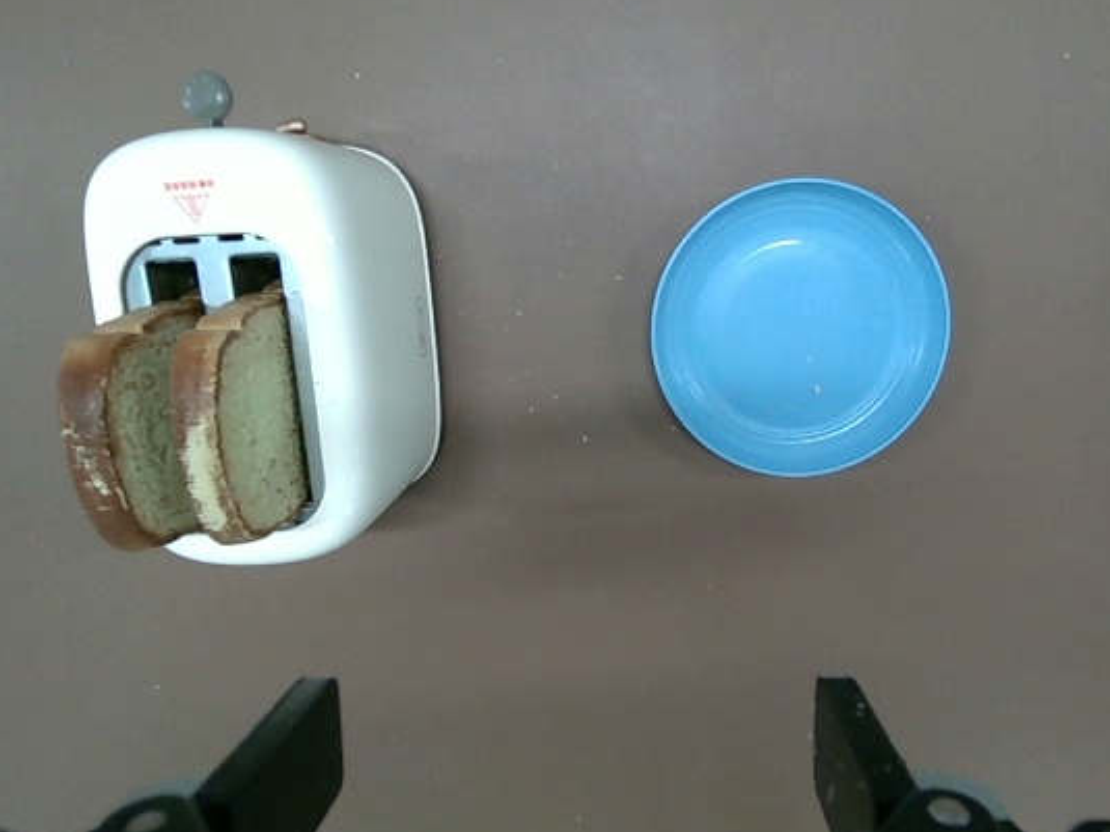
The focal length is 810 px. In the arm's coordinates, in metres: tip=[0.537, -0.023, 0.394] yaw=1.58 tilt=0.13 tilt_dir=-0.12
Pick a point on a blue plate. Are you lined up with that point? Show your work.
Blue plate: at (801, 314)
Where the gripper would land: (625, 353)
Gap right in the picture ≈ 0.120 m
Gap up in the picture ≈ 0.026 m
Picture right, in the arm's axes = (cos(yaw), sin(yaw)) = (cos(1.58), sin(1.58)) = (-0.009, 1.000)
Picture up, in the arm's axes = (-sin(yaw), cos(yaw)) = (-1.000, -0.009)
Move = gap right × picture right + gap up × picture up = 0.120 × (-0.009, 1.000) + 0.026 × (-1.000, -0.009) = (-0.027, 0.120) m
New position = tip + move = (0.537, -0.023) + (-0.027, 0.120) = (0.510, 0.097) m
Distance to move = √((-0.027)² + 0.120²) = 0.123 m
Lined up (within 0.02 m)? 0.123 ≥ 0.02, so no
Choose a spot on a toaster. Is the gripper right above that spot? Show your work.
Toaster: at (216, 210)
Where the gripper would land: (625, 353)
Gap right in the picture ≈ -0.189 m
Gap up in the picture ≈ 0.102 m
Picture right, in the arm's axes = (cos(yaw), sin(yaw)) = (cos(1.58), sin(1.58)) = (-0.009, 1.000)
Picture up, in the arm's axes = (-sin(yaw), cos(yaw)) = (-1.000, -0.009)
Move = gap right × picture right + gap up × picture up = -0.189 × (-0.009, 1.000) + 0.102 × (-1.000, -0.009) = (-0.100, -0.190) m
New position = tip + move = (0.537, -0.023) + (-0.100, -0.190) = (0.437, -0.213) m
Distance to move = √((-0.100)² + (-0.190)²) = 0.215 m
Lined up (within 0.02 m)? 0.215 ≥ 0.02, so no
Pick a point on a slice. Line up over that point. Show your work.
Slice: at (115, 376)
Where the gripper would land: (625, 353)
Gap right in the picture ≈ -0.208 m
Gap up in the picture ≈ 0.034 m (measured in the arm's xy plane; from this camera angle, the point appears below the landing spot)
Picture right, in the arm's axes = (cos(yaw), sin(yaw)) = (cos(1.58), sin(1.58)) = (-0.009, 1.000)
Picture up, in the arm's axes = (-sin(yaw), cos(yaw)) = (-1.000, -0.009)
Move = gap right × picture right + gap up × picture up = -0.208 × (-0.009, 1.000) + 0.034 × (-1.000, -0.009) = (-0.032, -0.208) m
New position = tip + move = (0.537, -0.023) + (-0.032, -0.208) = (0.505, -0.231) m
Distance to move = √((-0.032)² + (-0.208)²) = 0.210 m
Lined up before moving (within 0.02 m)? 0.210 ≥ 0.02, so no
